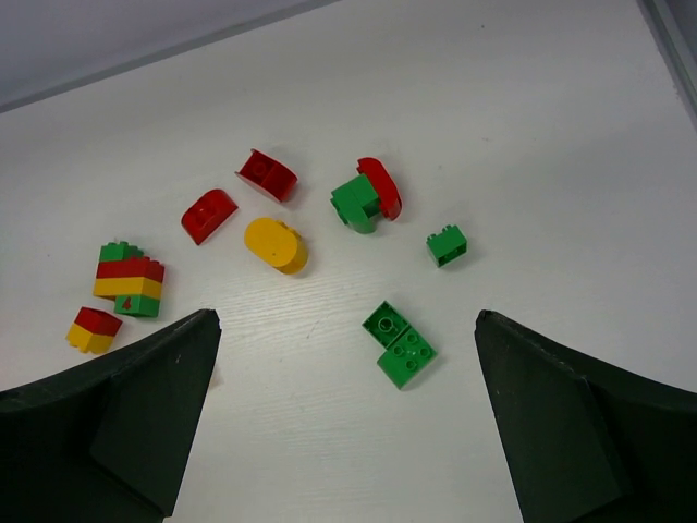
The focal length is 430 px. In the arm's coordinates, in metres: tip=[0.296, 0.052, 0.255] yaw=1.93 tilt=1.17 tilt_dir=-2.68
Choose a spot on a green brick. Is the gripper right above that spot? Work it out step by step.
Green brick: at (447, 245)
Where the gripper would land: (416, 362)
Error right in the picture ≈ 0.033 m
Error up in the picture ≈ 0.100 m
Picture right, in the arm's axes = (cos(yaw), sin(yaw)) = (cos(1.93), sin(1.93)) = (-0.352, 0.936)
Picture up, in the arm's axes = (-sin(yaw), cos(yaw)) = (-0.936, -0.352)
Move = error right × picture right + error up × picture up = 0.033 × (-0.352, 0.936) + 0.100 × (-0.936, -0.352) = (-0.105, -0.004) m
Goal = tip + move = (0.296, 0.052) + (-0.105, -0.004) = (0.191, 0.048) m
Length of the move = √((-0.105)² + (-0.004)²) = 0.105 m
Lined up (within 0.02 m)? 0.105 ≥ 0.02, so no
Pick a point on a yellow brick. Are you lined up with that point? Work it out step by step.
Yellow brick: at (107, 288)
Where the gripper would land: (416, 362)
Error right in the picture ≈ -0.323 m
Error up in the picture ≈ 0.082 m
Picture right, in the arm's axes = (cos(yaw), sin(yaw)) = (cos(1.93), sin(1.93)) = (-0.352, 0.936)
Picture up, in the arm's axes = (-sin(yaw), cos(yaw)) = (-0.936, -0.352)
Move = error right × picture right + error up × picture up = -0.323 × (-0.352, 0.936) + 0.082 × (-0.936, -0.352) = (0.037, -0.331) m
Goal = tip + move = (0.296, 0.052) + (0.037, -0.331) = (0.333, -0.279) m
Length of the move = √(0.037² + (-0.331)²) = 0.333 m
Lined up (within 0.02 m)? 0.333 ≥ 0.02, so no
